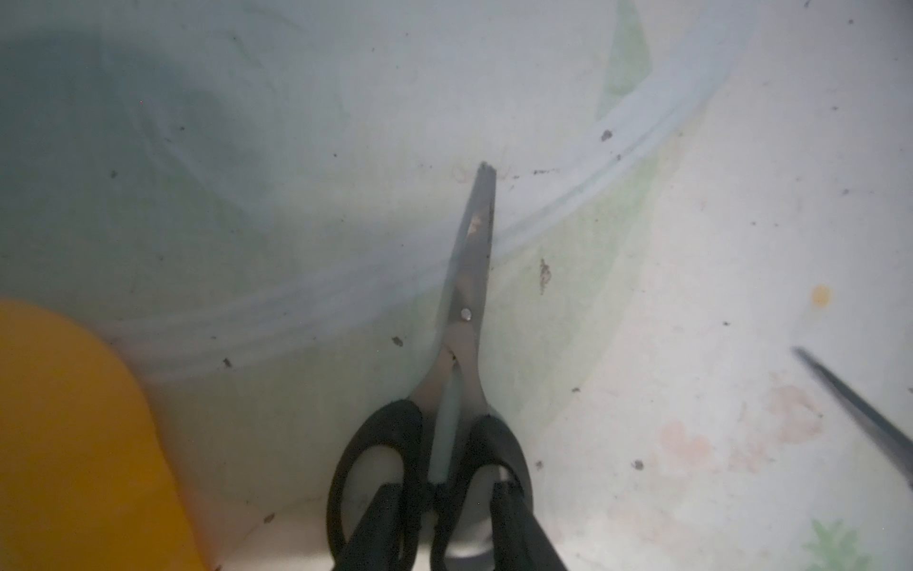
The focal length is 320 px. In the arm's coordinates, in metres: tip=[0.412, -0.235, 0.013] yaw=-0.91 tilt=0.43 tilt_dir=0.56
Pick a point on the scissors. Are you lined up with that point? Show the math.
Scissors: pixel (397, 427)
Spot straight below the gripper: (448, 481)
Error right in the picture ≈ -0.014 m
Error up in the picture ≈ 0.020 m
Picture right, in the arm's axes = (cos(yaw), sin(yaw)) = (cos(-0.91), sin(-0.91)) = (0.614, -0.790)
Picture up, in the arm's axes = (-sin(yaw), cos(yaw)) = (0.790, 0.614)
Move = error right × picture right + error up × picture up = -0.014 × (0.614, -0.790) + 0.020 × (0.790, 0.614) = (0.007, 0.023) m
Target = tip + move = (0.412, -0.235) + (0.007, 0.023) = (0.419, -0.212) m
Distance to move = √(0.007² + 0.023²) = 0.024 m
Lined up (within 0.02 m)? 0.024 ≥ 0.02, so no
